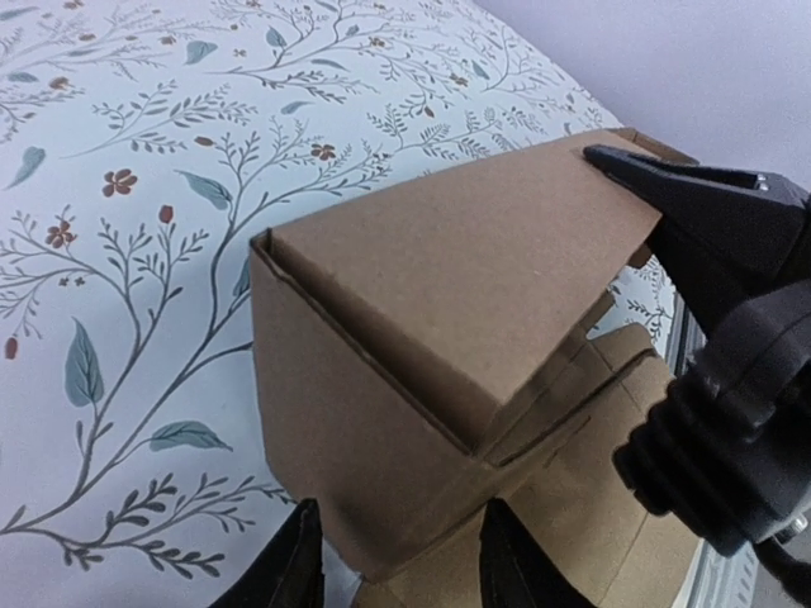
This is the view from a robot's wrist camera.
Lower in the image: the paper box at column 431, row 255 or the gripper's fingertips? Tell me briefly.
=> The gripper's fingertips are lower in the image.
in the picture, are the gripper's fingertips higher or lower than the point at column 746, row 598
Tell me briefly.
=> The gripper's fingertips are higher in the picture.
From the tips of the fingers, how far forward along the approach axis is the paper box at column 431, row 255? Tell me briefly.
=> Approximately 0.8 centimetres.
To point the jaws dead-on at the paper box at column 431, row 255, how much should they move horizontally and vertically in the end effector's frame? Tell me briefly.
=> Move 0.5 centimetres to the right and 6.2 centimetres up.
